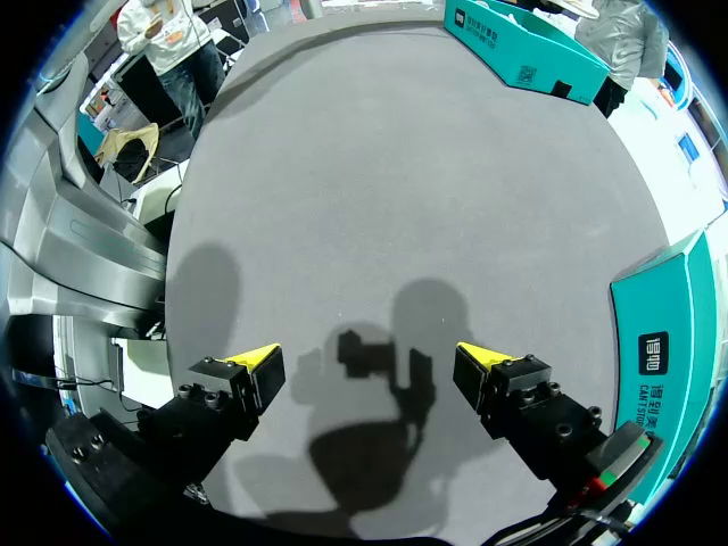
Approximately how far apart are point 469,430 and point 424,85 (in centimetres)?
49.3

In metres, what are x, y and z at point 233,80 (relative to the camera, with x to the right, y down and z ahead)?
(-0.337, -0.454, 0.401)

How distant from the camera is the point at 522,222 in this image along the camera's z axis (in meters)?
0.24

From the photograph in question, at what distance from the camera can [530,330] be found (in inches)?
8.18

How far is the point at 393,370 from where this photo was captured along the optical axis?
21.1cm

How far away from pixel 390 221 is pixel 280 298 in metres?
0.14

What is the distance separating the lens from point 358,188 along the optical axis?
27.0 cm

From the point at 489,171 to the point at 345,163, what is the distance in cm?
18.4

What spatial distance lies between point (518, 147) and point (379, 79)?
0.858 ft

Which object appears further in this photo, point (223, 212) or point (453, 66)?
point (453, 66)

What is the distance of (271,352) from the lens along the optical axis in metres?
0.10

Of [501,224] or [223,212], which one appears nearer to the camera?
[501,224]

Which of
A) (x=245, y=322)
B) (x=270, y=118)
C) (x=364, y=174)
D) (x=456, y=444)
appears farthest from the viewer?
(x=270, y=118)

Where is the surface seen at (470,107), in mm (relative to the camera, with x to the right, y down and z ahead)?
(162, -247, 303)

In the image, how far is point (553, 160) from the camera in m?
0.27

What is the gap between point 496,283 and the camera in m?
0.23

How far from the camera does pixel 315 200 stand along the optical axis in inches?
10.61

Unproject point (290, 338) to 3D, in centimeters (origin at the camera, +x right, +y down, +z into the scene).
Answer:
(-7.9, 7.7, 22.6)

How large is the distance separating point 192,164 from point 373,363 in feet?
1.41

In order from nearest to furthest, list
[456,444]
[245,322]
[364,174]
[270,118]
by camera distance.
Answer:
[456,444] → [245,322] → [364,174] → [270,118]

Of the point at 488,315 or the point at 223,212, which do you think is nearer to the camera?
the point at 488,315

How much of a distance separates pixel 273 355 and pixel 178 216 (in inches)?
13.31

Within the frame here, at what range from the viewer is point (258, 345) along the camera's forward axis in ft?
0.74
